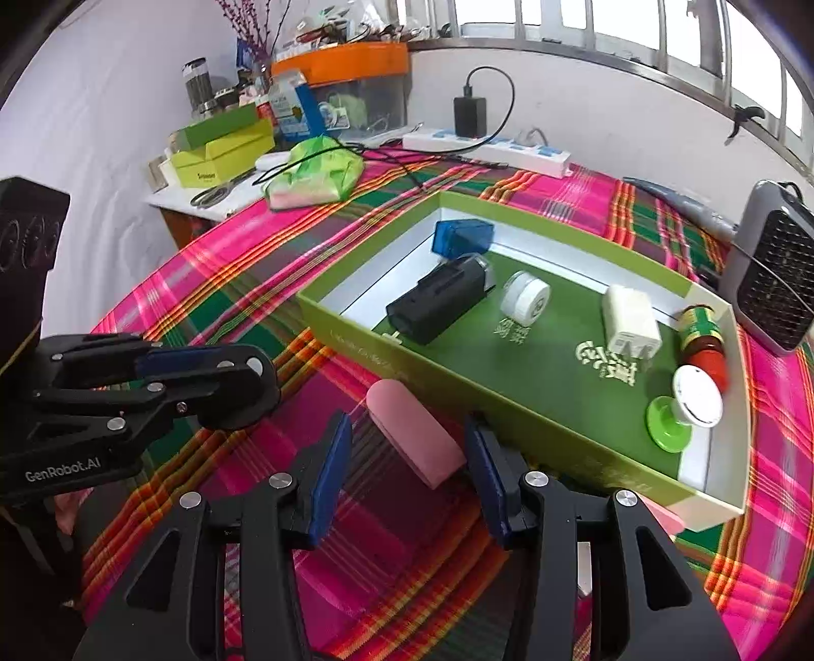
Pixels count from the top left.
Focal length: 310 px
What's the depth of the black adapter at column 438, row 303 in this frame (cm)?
Approx. 15.9 centimetres.
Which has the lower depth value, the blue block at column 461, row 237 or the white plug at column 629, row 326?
The white plug.
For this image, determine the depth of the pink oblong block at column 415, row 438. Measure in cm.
Approx. 11.3 centimetres.
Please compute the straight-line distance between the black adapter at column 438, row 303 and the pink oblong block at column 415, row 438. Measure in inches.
Approx. 2.9 inches.
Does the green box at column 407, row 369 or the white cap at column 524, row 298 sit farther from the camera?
The white cap.
